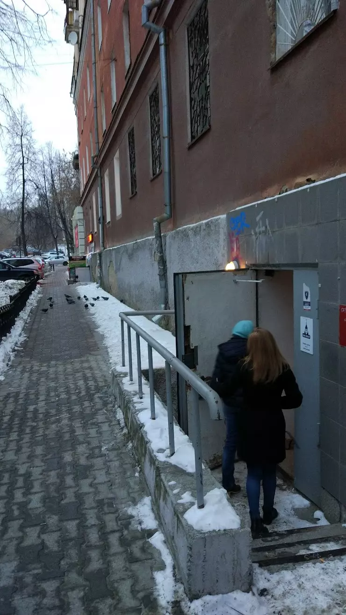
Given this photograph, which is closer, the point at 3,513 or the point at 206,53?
the point at 3,513

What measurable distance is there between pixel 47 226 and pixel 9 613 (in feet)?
163

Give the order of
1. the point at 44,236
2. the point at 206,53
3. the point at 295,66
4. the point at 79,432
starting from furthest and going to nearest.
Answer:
the point at 44,236 → the point at 206,53 → the point at 79,432 → the point at 295,66

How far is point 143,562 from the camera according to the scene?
264 cm

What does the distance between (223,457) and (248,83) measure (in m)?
3.49

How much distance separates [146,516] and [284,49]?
12.7ft

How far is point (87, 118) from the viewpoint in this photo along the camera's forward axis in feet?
69.2

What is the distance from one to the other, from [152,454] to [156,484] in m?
0.26

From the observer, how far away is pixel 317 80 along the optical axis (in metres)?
3.51

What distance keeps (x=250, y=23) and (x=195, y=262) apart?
9.75ft

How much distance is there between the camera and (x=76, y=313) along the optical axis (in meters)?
13.0

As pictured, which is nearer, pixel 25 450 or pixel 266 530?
pixel 266 530

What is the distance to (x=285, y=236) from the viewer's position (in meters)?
3.90

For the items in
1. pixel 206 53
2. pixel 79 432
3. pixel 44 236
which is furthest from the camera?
pixel 44 236

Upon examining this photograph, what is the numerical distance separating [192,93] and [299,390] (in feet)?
16.6

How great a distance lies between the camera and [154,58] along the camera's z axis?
8.69 metres

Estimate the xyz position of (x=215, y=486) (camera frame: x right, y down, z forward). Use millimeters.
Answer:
(234, 978, 2668)

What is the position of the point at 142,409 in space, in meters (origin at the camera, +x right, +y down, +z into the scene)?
(-0.26, 0.89, 4.25)

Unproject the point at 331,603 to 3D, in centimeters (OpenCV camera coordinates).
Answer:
(71, 133, 219)

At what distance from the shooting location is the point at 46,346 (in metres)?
9.25

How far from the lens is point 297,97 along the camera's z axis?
3.83m

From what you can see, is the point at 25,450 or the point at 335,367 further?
the point at 25,450

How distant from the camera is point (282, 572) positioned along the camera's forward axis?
239cm
